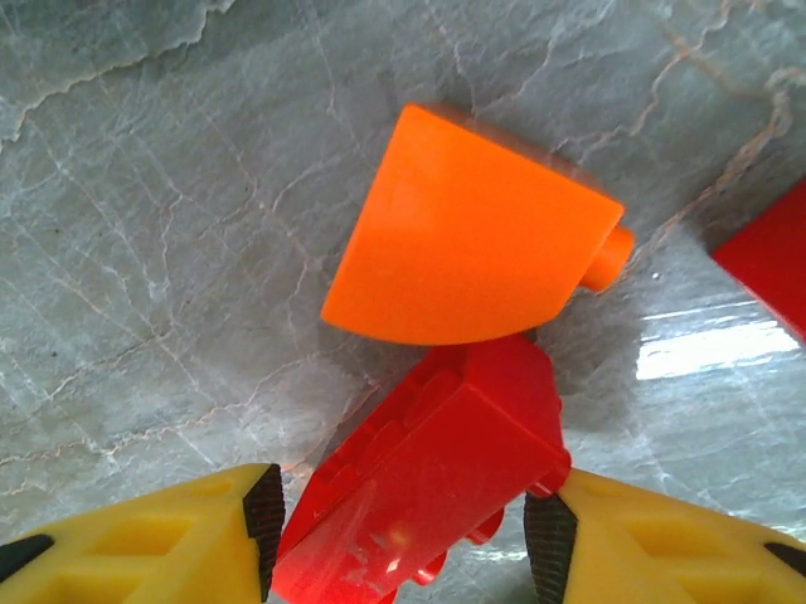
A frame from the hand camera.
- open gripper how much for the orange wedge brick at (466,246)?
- 2.8 centimetres
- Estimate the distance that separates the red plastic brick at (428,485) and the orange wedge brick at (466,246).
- 3.9 centimetres
